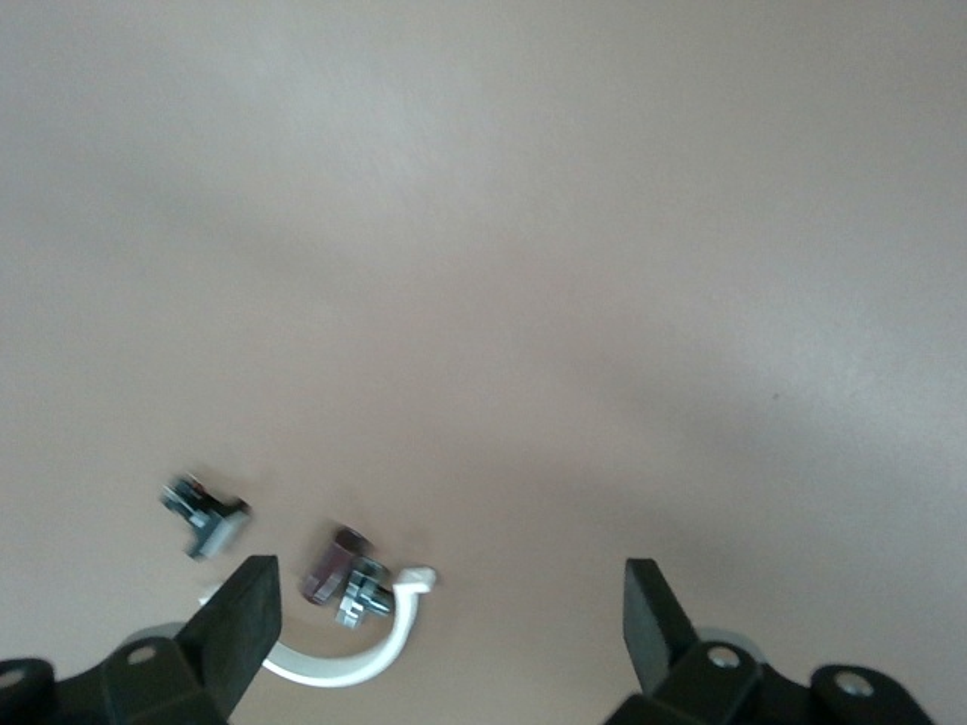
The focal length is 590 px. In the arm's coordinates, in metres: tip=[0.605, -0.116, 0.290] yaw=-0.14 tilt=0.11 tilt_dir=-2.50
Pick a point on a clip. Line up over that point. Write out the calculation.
Clip: pixel (336, 672)
Going straight down, the gripper lands at: (506, 385)
Gap right in the image ≈ -0.150 m
Gap up in the image ≈ -0.253 m
Image right, in the arm's axes = (cos(yaw), sin(yaw)) = (cos(-0.14), sin(-0.14)) = (0.990, -0.140)
Image up, in the arm's axes = (-sin(yaw), cos(yaw)) = (0.140, 0.990)
Move = gap right × image right + gap up × image up = -0.150 × (0.990, -0.140) + (-0.253) × (0.140, 0.990) = (-0.184, -0.229) m
Target = tip + move = (0.605, -0.116) + (-0.184, -0.229) = (0.421, -0.345) m
Length of the move = √((-0.184)² + (-0.229)²) = 0.294 m
Lined up before moving (within 0.02 m)? 0.294 ≥ 0.02, so no
